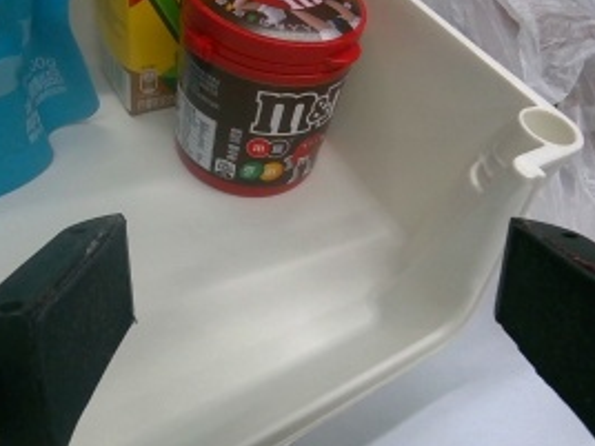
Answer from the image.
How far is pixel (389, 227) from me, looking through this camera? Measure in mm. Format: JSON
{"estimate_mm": 208}
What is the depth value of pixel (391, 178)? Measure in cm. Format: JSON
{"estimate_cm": 20.1}
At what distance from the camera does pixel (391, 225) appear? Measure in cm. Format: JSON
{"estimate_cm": 20.7}
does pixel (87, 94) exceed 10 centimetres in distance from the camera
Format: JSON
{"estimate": true}
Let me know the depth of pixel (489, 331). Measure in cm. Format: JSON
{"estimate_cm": 19.2}
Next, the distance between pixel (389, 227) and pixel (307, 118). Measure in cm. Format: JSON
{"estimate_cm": 6.2}
